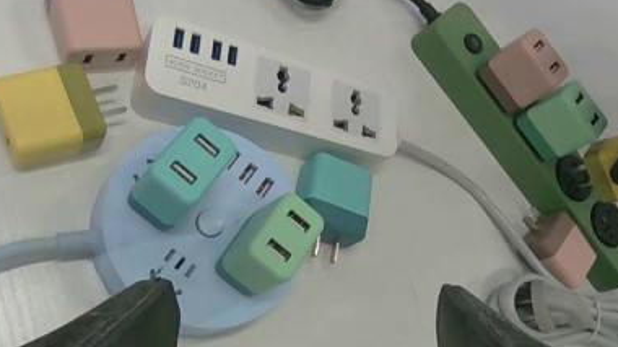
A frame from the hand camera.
Prompt: After mirroring the image left-to-right, would the pink charger seen at (91, 5) sit to the right or left of the green power strip seen at (452, 46)?
Response: right

Prompt: After swapping the green power strip seen at (452, 46) with the socket seen at (293, 106), is the green power strip seen at (452, 46) on the left or right side of the socket seen at (293, 106), as seen by the camera?
Response: left

Prompt: After a left-right flip of the image, is the yellow plug seen at (47, 111) to the right or left of the socket seen at (293, 106)?
Response: right

Prompt: A robot ignoring depth compares the image sizes of the yellow plug seen at (47, 111) and the green power strip seen at (452, 46). Would it underestimate or overestimate the true size of the yellow plug seen at (47, 111) relative to the green power strip seen at (452, 46)?
Response: overestimate

